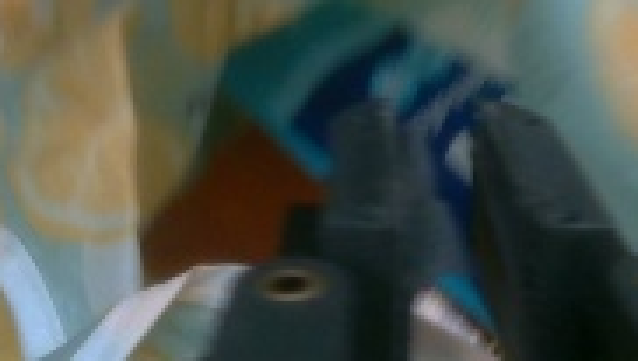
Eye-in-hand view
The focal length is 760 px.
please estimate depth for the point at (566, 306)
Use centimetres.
7.1 cm
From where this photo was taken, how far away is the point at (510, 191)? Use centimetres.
7.9 cm
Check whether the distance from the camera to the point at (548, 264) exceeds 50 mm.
yep
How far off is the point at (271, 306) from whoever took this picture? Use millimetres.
64 mm
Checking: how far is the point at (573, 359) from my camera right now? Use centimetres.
7.2 cm
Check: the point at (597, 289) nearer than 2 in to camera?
nope
